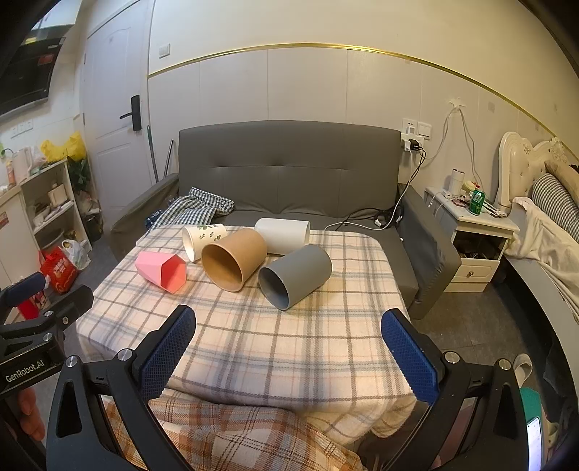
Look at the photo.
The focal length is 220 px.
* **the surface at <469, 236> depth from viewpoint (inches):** 42
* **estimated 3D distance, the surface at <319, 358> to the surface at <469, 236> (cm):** 136
